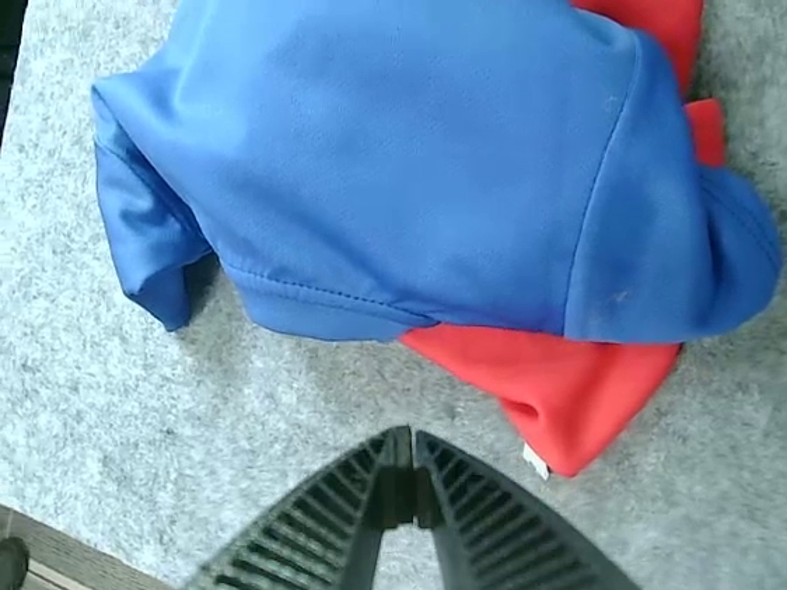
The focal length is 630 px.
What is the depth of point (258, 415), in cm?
31.7
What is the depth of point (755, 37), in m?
0.243
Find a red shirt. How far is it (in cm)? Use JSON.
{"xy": [595, 394], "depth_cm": 24.2}
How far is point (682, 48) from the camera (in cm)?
22.9
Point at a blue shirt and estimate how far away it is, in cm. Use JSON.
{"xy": [422, 168], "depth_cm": 20.5}
